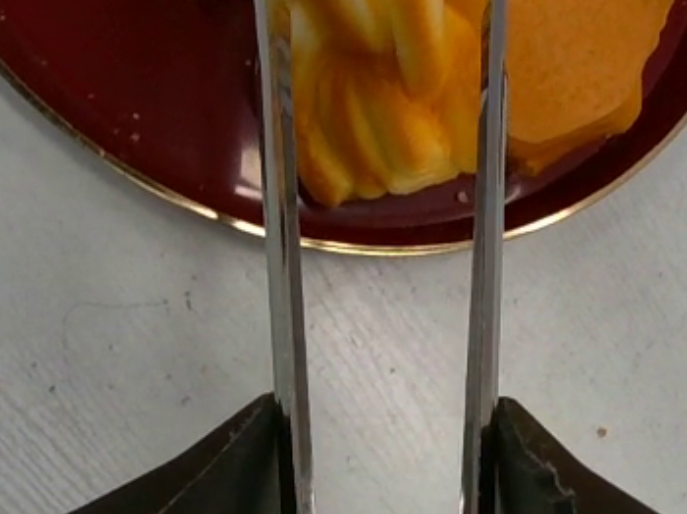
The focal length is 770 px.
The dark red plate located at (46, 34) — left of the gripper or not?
yes
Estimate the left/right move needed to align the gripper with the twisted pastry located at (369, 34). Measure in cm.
Estimate: 0.9 cm left.
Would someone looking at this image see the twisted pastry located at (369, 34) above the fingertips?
Yes.
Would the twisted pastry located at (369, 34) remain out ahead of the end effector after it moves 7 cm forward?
yes
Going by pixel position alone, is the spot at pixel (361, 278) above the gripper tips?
Yes.
